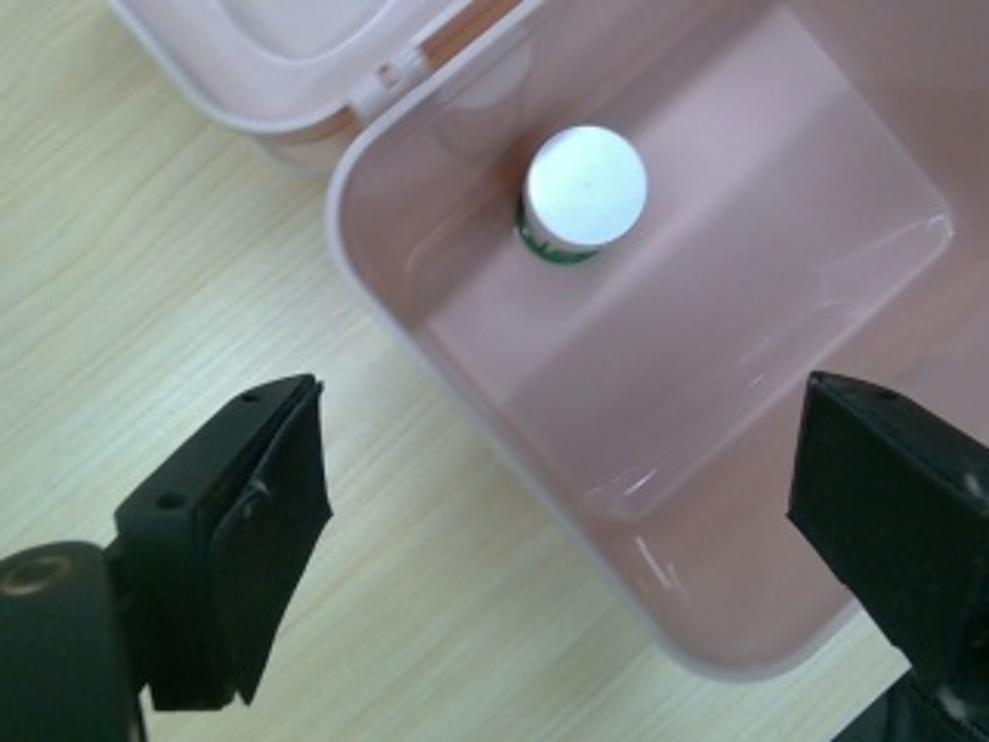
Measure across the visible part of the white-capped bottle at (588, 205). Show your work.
Physical size ≈ 3.9 cm
Endpoints: (536, 153), (619, 236)
Size in pixels = √((619 - 536)² + (236 - 153)²) = 117 px
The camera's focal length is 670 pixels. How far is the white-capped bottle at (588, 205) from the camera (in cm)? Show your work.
Depth = focal length × physical size / size in pixels = 670 × 3.9 / 117 = 22.3 cm
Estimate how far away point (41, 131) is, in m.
0.265
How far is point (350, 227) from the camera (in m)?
0.160
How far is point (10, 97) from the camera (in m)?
0.264
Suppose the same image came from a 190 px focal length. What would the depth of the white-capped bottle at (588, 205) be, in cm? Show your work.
Depth = focal length × physical size / size in pixels = 190 × 3.9 / 117 = 6.3 cm
